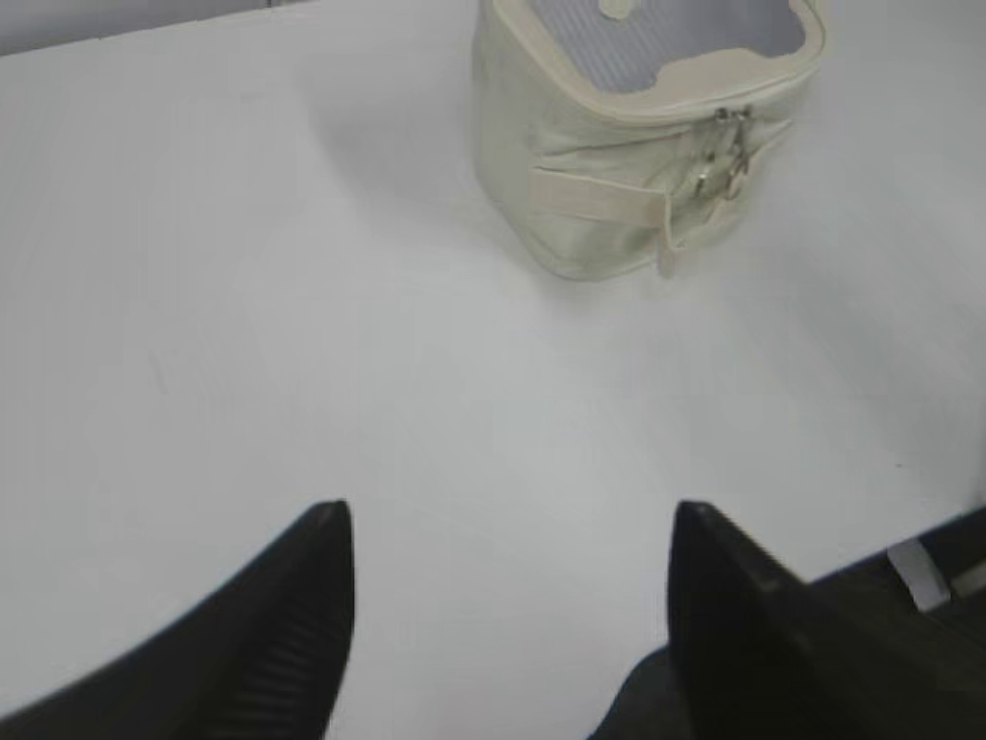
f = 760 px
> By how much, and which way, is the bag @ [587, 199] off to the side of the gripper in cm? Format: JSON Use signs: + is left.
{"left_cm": -4.9}
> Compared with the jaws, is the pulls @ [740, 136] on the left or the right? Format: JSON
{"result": "right"}
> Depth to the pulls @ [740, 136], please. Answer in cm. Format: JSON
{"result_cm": 41.7}
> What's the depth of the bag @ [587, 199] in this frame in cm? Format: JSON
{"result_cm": 43.0}
